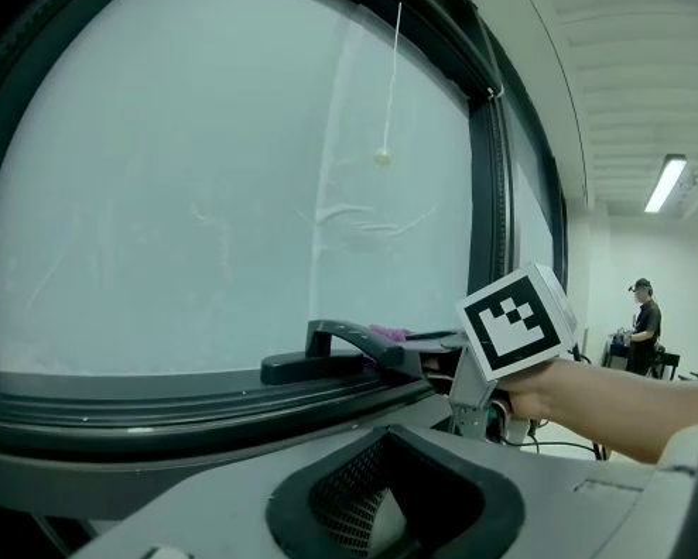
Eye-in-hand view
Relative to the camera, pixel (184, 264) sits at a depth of 18.8 cm.
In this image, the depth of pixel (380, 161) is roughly 22.4 cm.
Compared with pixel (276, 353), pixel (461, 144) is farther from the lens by 23.6 cm.
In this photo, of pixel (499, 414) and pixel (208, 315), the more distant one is pixel (208, 315).
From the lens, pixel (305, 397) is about 17.1 cm away.
